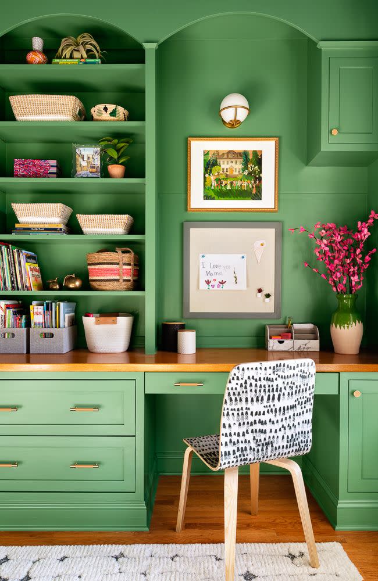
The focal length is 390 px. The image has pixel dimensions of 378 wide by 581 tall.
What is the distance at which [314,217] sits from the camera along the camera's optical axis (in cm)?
250

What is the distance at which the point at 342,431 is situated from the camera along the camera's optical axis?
195cm

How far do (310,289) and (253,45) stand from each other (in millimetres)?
1596

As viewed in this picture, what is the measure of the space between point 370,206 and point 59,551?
2529 millimetres

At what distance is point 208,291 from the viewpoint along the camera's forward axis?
2498mm

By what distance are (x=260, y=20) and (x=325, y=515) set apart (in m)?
2.82

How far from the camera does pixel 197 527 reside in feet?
6.45

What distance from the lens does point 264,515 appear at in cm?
208

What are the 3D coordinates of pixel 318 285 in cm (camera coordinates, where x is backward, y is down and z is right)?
(-251, -3, 83)

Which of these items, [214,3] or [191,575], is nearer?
[191,575]

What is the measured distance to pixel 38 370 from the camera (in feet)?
6.31

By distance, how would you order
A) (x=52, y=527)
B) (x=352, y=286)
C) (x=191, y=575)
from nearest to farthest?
(x=191, y=575) < (x=52, y=527) < (x=352, y=286)

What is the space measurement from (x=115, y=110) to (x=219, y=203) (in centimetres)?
81

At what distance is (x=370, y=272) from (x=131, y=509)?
192 cm

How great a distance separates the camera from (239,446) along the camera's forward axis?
1.54 metres

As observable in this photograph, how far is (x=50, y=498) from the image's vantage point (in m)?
1.94

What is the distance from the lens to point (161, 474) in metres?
2.55

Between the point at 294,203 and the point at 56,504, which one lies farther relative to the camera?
the point at 294,203

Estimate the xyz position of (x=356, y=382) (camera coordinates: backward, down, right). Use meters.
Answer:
(-1.94, 0.46, 0.83)

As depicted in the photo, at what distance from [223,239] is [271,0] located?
50.8 inches

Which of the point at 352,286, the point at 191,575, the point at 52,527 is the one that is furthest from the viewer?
the point at 352,286

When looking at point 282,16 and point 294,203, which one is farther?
point 294,203

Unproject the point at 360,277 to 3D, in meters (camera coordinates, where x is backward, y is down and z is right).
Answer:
(-2.23, -0.07, 0.98)
